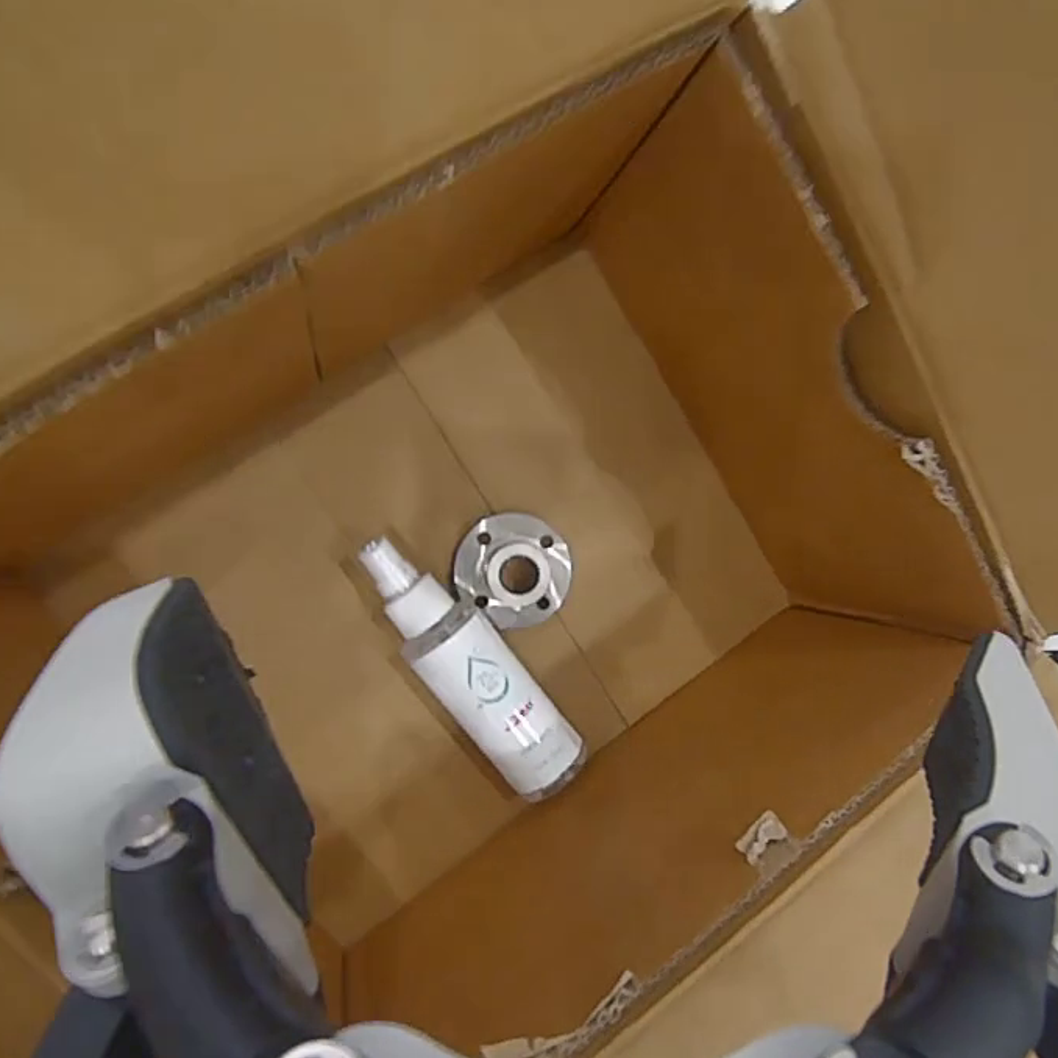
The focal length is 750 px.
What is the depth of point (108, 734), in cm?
8.7
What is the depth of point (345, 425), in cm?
33.1
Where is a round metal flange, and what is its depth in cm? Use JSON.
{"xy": [514, 564], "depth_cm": 35.6}
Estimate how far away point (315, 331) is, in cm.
24.6
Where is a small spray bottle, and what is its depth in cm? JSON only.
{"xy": [451, 649], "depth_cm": 32.5}
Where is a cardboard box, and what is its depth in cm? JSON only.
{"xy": [230, 181], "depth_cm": 15.2}
